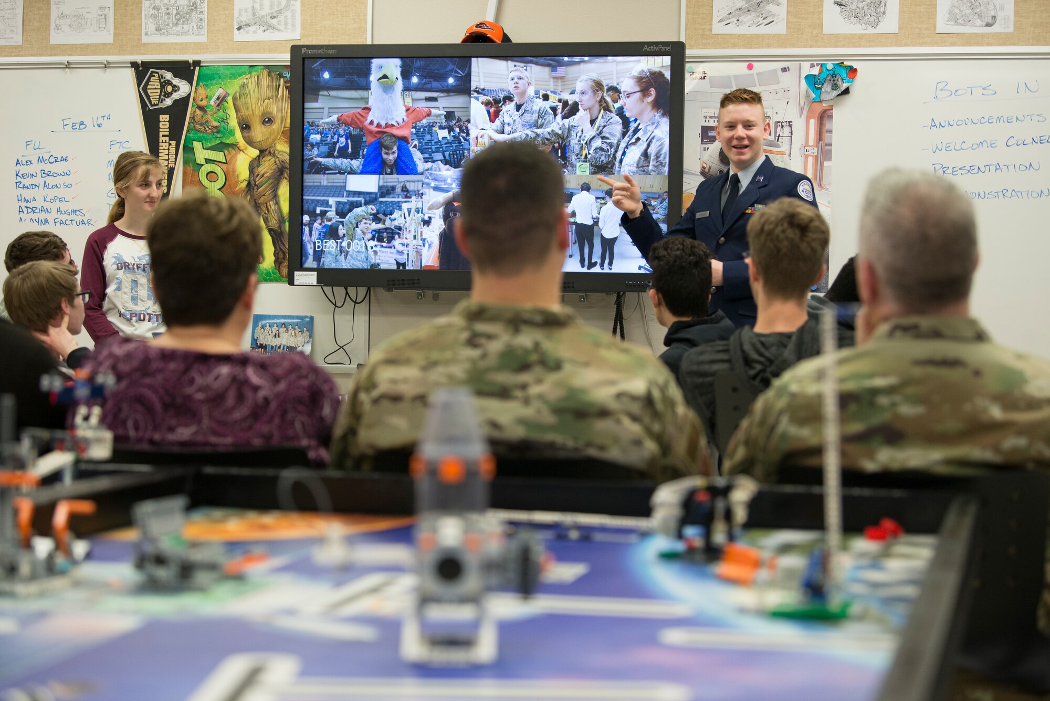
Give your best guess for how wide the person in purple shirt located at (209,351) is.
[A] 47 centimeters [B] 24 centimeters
[A] 47 centimeters
